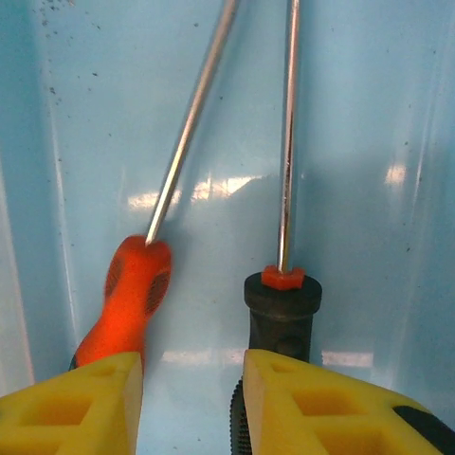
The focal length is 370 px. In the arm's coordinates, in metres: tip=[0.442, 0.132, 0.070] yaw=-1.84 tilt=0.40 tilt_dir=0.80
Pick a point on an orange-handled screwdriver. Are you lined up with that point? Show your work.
Orange-handled screwdriver: pixel (131, 299)
Spot straight below the gripper: (239, 288)
Gap right in the picture ≈ -0.034 m
Gap up in the picture ≈ 0.001 m
Picture right, in the arm's axes = (cos(yaw), sin(yaw)) = (cos(-1.84), sin(-1.84)) = (-0.266, -0.964)
Picture up, in the arm's axes = (-sin(yaw), cos(yaw)) = (0.964, -0.266)
Move = gap right × picture right + gap up × picture up = -0.034 × (-0.266, -0.964) + 0.001 × (0.964, -0.266) = (0.010, 0.033) m
New position = tip + move = (0.442, 0.132) + (0.010, 0.033) = (0.452, 0.165) m
Distance to move = √(0.010² + 0.033²) = 0.034 m
Lined up (within 0.02 m)? 0.034 ≥ 0.02, so no
